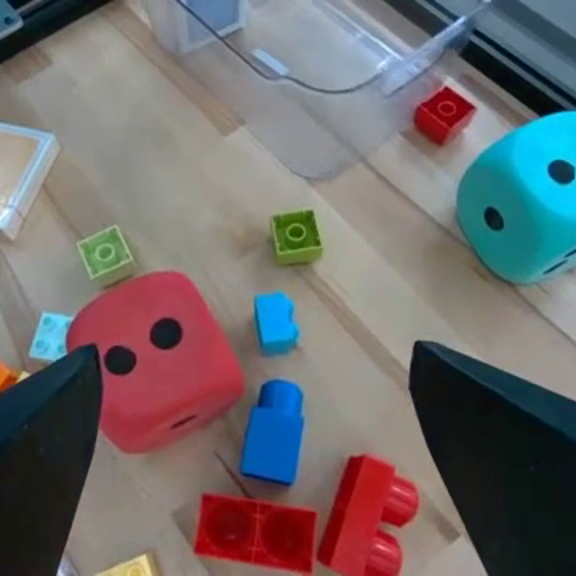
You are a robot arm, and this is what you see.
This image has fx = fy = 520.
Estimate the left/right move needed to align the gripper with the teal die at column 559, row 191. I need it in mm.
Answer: Around 184 millimetres right.
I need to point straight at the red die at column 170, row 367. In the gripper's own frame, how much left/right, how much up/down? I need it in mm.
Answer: The in-plane displacement from the gripper axis to the red die at column 170, row 367 amounts to 37 millimetres left and 79 millimetres down.
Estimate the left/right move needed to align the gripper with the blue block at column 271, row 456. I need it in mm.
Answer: Around 18 millimetres right.
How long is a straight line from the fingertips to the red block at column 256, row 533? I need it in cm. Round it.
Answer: Roughly 20 centimetres.
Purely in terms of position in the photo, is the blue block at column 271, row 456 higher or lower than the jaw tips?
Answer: The blue block at column 271, row 456 is lower in the photo.
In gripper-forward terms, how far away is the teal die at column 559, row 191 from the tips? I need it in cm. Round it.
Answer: 20 centimetres or so.
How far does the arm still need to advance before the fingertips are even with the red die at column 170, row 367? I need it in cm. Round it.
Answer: 14 centimetres forward.
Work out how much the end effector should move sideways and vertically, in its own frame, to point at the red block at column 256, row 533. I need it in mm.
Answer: It's 9 millimetres right and 165 millimetres down in the gripper's frame.
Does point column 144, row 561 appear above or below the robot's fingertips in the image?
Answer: Point column 144, row 561 appears below the robot's fingertips in the image.
